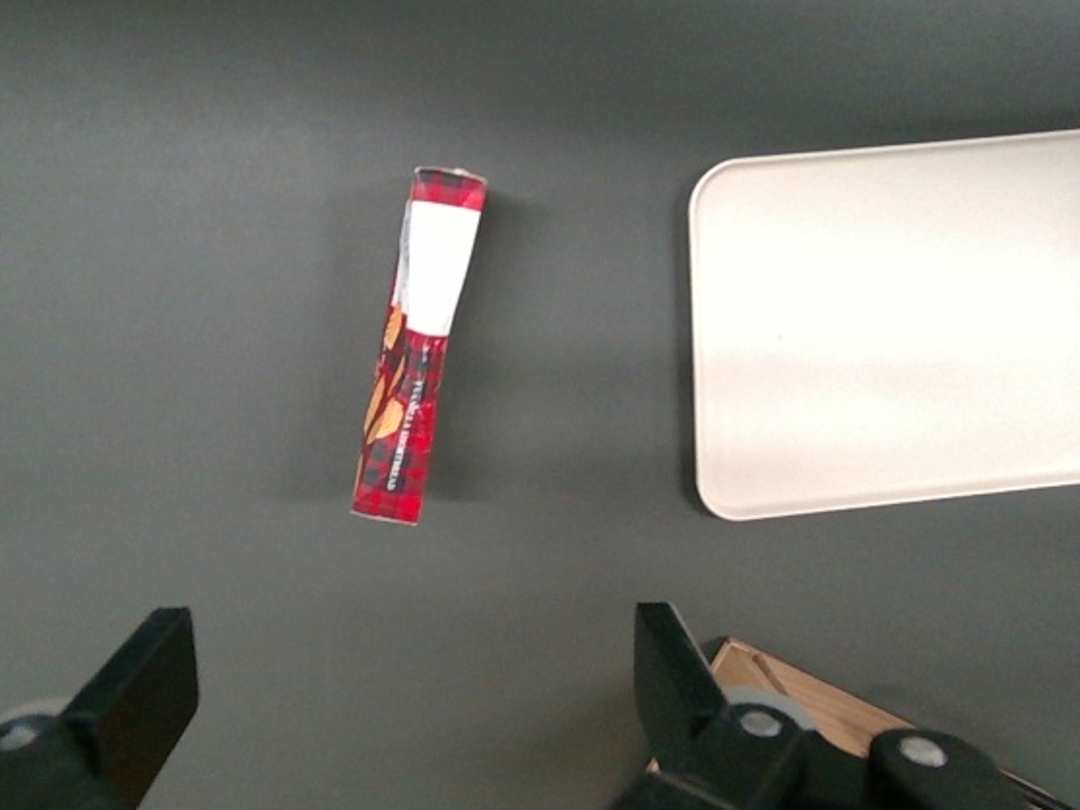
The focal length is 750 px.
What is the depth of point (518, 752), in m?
0.61
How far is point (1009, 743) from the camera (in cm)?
63.1
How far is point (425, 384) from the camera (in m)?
0.43
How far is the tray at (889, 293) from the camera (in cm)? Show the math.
Real size ≈ 26.8 cm
Edges: (875, 149), (905, 501)
Size in the image = √((905 − 875)² + (501 − 149)²) = 353 px
Depth = focal length × real size / size in the image = 750 × 26.8 / 353 = 56.9 cm
